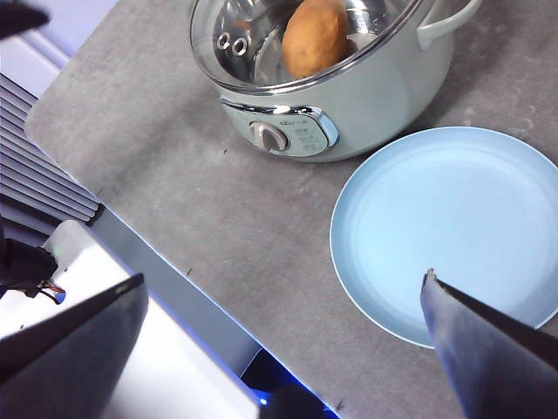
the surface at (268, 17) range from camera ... 18.2 inches
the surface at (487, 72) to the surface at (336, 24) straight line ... 6.4 inches
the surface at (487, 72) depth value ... 16.0 inches
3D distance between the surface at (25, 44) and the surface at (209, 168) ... 48.5 inches
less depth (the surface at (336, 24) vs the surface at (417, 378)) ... The surface at (417, 378)
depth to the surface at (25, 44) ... 52.1 inches
